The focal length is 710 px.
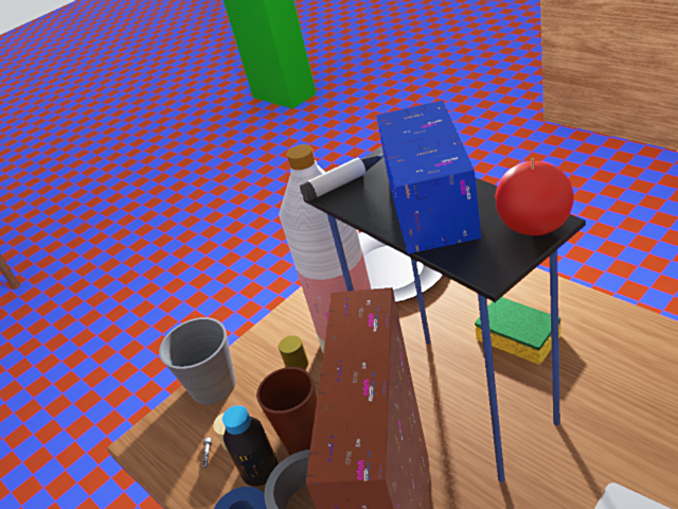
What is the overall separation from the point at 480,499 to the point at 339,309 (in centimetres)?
29.1

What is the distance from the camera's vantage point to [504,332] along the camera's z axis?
35.43 inches

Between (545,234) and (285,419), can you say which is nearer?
(545,234)

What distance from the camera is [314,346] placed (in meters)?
0.997

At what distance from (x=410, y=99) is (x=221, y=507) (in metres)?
2.254

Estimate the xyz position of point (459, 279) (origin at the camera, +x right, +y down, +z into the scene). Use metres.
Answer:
(0.102, 0.021, 0.599)

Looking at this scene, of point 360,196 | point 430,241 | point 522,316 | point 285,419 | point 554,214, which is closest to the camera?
point 554,214

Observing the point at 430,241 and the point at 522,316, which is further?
the point at 522,316

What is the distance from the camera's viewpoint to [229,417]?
2.598ft

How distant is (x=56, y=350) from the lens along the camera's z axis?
6.769 feet

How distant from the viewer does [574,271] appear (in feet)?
6.158

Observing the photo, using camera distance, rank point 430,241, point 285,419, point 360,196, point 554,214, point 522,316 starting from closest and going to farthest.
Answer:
point 554,214 < point 430,241 < point 360,196 < point 285,419 < point 522,316

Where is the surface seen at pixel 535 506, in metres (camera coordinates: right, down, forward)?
(0.208, 0.266, 0.746)

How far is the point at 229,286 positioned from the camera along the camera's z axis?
83.80 inches

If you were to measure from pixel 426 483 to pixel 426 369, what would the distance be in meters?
0.186

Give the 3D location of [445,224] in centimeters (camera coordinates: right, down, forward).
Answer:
(9.3, -2.6, 61.9)

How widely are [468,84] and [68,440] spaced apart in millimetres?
1959

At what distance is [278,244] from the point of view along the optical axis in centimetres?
224.5

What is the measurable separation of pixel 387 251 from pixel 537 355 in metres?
0.323

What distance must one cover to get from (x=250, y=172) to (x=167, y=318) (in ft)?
2.516

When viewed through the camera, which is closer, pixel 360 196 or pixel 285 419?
pixel 360 196

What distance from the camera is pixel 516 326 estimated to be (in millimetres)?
904

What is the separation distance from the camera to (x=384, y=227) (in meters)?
0.675
